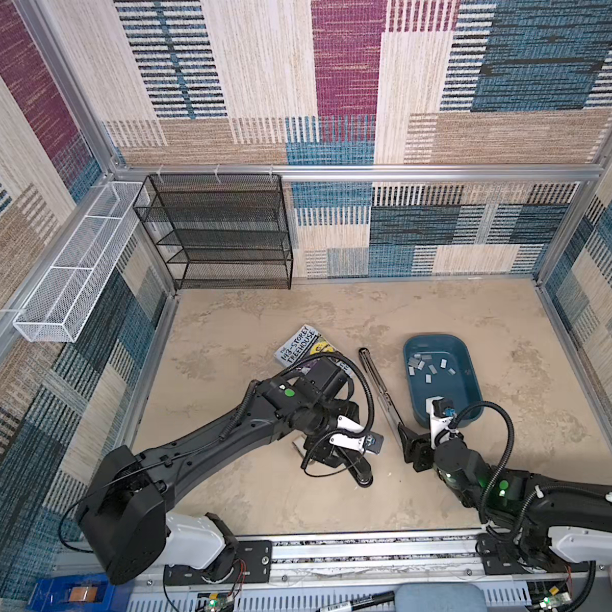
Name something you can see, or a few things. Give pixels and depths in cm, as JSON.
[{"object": "black wire mesh shelf", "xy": [212, 228], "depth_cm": 112.3}, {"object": "white wire mesh basket", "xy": [52, 314], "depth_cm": 70.4}, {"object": "staple strips in tray", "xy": [417, 362], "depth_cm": 102.7}]
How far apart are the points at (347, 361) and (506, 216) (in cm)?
74.5
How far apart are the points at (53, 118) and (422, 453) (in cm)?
98.4
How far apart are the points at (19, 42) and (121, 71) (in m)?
0.162
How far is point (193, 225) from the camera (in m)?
1.106
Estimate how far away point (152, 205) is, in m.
0.945
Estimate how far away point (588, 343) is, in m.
1.058
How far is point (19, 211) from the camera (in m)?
0.692
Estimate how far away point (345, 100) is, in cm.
84.7
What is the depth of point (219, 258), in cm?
118.0
